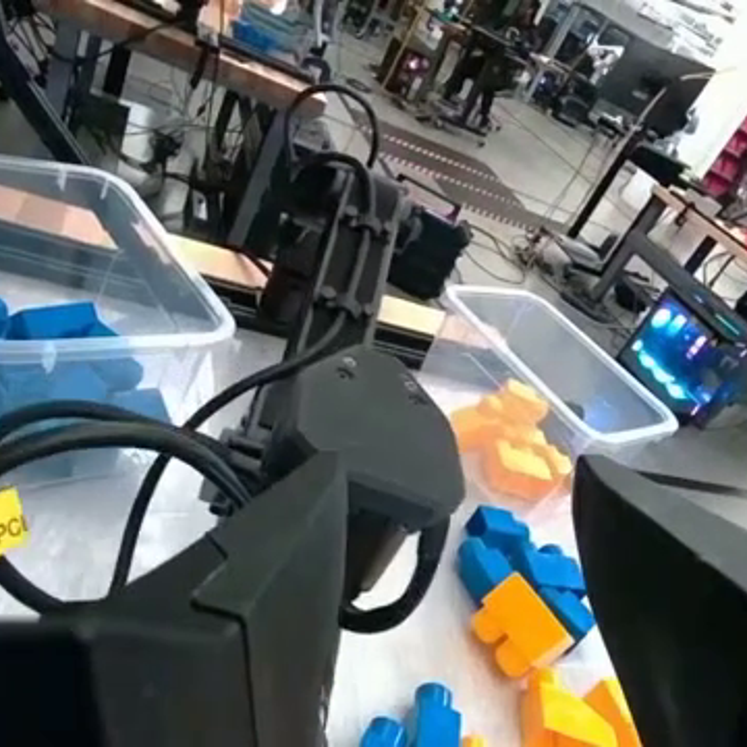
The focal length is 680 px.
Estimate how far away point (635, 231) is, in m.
3.976
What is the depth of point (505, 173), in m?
5.303
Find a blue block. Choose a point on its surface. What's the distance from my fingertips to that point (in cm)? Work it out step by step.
Where the fingertips would meet: pixel (468, 483), depth ~ 10.9 cm
Blue block: pixel (484, 567), depth ~ 59.3 cm
Forward = object depth - fingertip depth = 59.3 - 10.9 = 48.4 cm
Right of the fingertips ~ 6.1 cm
Down from the fingertips ~ 15.7 cm
Straight-line distance = sqrt(forward**2 + right**2 + down**2) = sqrt(48.4**2 + 6.1**2 + 15.7**2) = 51.2 cm
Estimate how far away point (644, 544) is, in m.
0.085
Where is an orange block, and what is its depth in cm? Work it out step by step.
Location: (517, 625)
Edges: (490, 593), (544, 664)
Apparent span = sqrt((544 - 490)**2 + (664 - 593)**2) = 89 px
Physical span ~ 6.8 cm
Distance = focal length * physical span / apparent span = 680 * 6.8 / 89 = 52.0 cm
